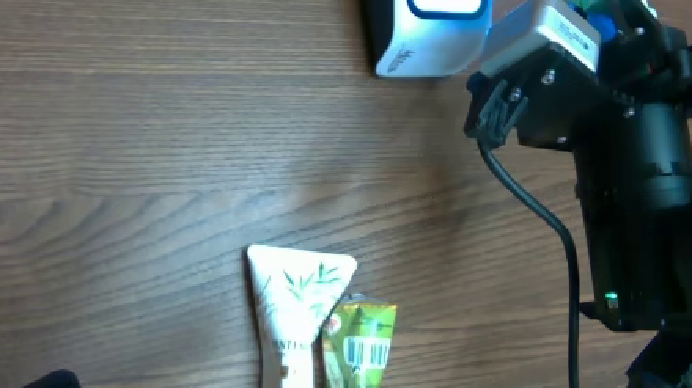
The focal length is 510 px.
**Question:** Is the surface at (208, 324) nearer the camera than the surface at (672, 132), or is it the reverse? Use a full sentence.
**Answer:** Out of the surface at (208, 324) and the surface at (672, 132), closest to the camera is the surface at (672, 132).

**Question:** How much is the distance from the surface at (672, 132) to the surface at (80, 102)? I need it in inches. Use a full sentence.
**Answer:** The vector from the surface at (672, 132) to the surface at (80, 102) has a length of 14.2 inches.

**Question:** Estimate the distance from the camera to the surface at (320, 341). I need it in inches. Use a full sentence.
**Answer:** The distance between the lens and the surface at (320, 341) is 13.7 inches.

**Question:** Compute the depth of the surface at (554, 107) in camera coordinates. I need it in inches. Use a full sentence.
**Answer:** The camera is separated from the surface at (554, 107) by 10.1 inches.

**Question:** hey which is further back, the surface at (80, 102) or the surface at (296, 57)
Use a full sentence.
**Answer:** As for the surface at (80, 102) and the surface at (296, 57), the farther away is the surface at (296, 57).

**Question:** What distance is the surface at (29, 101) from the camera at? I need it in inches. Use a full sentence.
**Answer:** The camera is separated from the surface at (29, 101) by 13.4 inches.

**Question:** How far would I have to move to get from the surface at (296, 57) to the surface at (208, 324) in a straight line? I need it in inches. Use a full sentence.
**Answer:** The distance separating the surface at (296, 57) and the surface at (208, 324) is roughly 8.6 inches.

